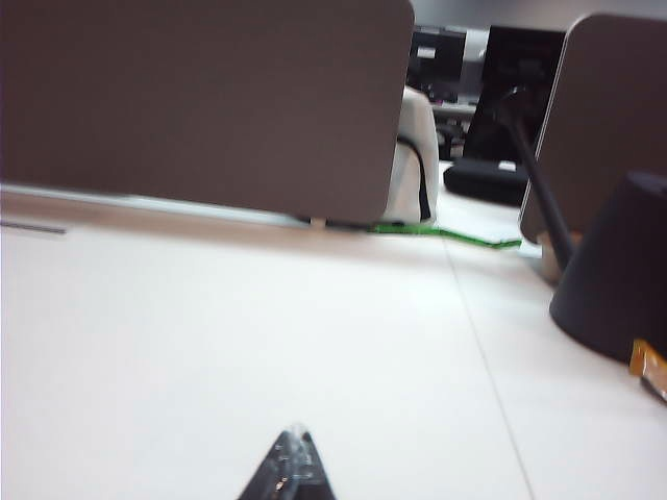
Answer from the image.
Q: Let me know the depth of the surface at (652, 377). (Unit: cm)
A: 43 centimeters
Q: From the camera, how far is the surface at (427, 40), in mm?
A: 3710 millimeters
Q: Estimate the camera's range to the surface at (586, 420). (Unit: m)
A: 0.38 meters
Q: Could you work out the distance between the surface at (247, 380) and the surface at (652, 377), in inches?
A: 14 inches
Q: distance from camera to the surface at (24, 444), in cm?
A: 30 centimeters
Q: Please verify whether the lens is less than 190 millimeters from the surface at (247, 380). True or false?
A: false
